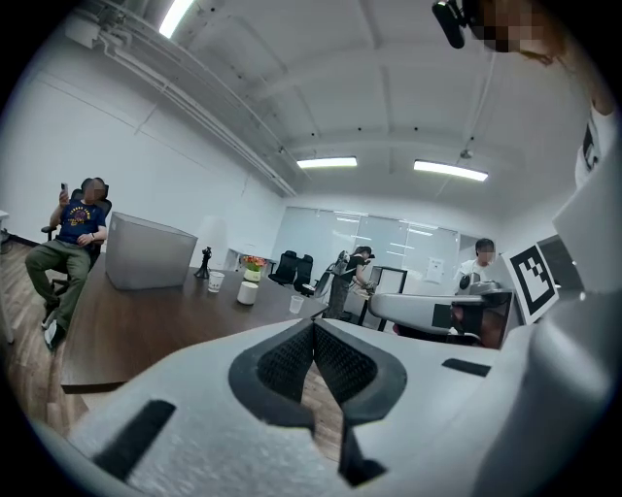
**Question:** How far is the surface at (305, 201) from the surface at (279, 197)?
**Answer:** 2.8 feet.

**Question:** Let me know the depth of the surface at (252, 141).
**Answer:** 8.9 feet.

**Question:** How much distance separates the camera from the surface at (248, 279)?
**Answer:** 3.4 feet.

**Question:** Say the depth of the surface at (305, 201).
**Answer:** 12.7 feet.

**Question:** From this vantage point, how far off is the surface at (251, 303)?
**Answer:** 2.1 feet.

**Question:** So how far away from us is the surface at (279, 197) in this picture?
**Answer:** 13.5 feet.

